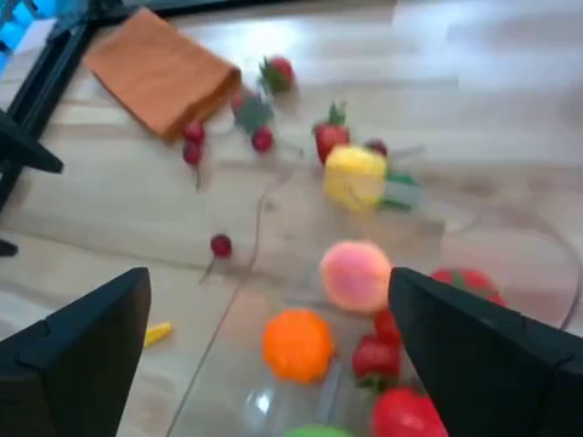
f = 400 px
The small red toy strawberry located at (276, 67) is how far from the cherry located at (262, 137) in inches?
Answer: Approx. 3.1 inches
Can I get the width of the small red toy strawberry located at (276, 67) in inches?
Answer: Approx. 1.3 inches
